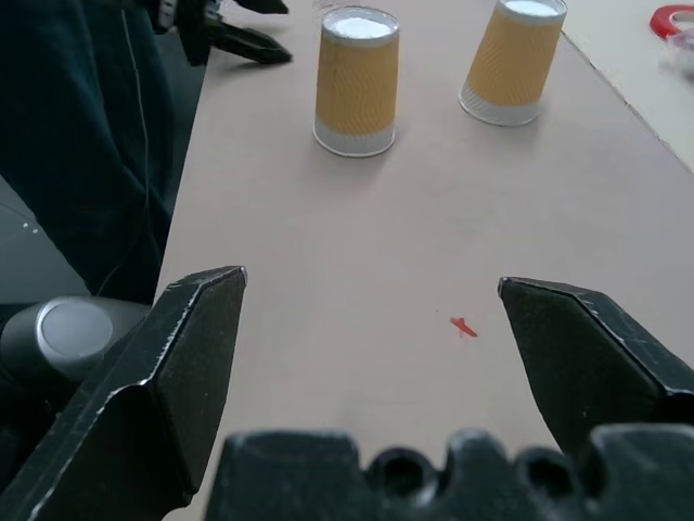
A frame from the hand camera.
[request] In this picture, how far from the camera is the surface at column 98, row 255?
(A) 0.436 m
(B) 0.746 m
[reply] B
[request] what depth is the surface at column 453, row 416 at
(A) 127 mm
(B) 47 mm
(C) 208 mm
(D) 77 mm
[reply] C
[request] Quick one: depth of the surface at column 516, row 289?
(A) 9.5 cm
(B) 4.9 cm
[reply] A
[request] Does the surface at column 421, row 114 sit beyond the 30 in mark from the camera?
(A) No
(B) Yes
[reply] A
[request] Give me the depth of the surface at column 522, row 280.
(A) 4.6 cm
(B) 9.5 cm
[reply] B
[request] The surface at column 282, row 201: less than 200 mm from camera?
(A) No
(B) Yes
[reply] A
